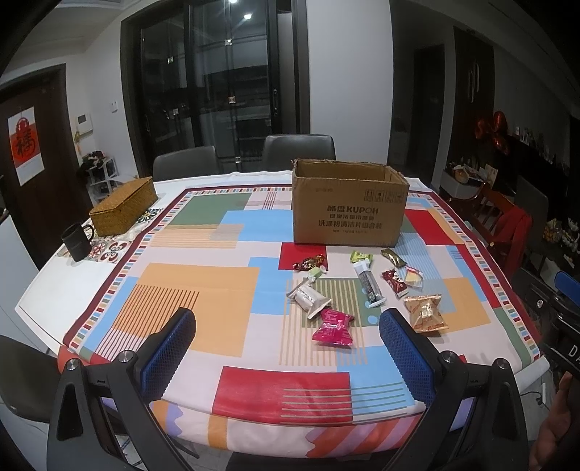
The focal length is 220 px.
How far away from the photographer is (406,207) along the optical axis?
0.622 metres

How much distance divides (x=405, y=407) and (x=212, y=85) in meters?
1.982

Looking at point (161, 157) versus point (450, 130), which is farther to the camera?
point (450, 130)

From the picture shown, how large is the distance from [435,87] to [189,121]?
9.899ft

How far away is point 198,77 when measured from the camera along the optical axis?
1.277 metres

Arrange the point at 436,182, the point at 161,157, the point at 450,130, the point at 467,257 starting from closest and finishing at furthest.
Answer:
the point at 467,257 < the point at 161,157 < the point at 450,130 < the point at 436,182

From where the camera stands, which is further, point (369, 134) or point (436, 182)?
point (436, 182)

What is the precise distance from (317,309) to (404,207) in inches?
10.55

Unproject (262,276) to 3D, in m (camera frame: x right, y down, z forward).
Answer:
(-0.046, 0.057, 0.415)

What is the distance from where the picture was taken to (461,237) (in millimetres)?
485

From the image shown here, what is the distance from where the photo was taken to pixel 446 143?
198.0cm

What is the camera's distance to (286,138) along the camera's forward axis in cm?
106.8

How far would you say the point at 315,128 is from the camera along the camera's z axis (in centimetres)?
141.0

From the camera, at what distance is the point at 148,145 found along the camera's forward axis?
1664mm

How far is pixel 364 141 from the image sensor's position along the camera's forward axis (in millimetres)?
1424

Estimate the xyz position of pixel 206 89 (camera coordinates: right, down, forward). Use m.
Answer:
(-0.639, -1.232, 1.349)

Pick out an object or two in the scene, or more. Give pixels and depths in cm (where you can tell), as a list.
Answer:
- gold packet (426,313): 28.5 cm
- pink packet (334,328): 28.9 cm
- black mug (77,241)
- silver packet (308,299): 33.9 cm
- red packet (395,283): 36.4 cm
- open cardboard box (350,205): 41.4 cm

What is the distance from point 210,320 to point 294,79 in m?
1.602
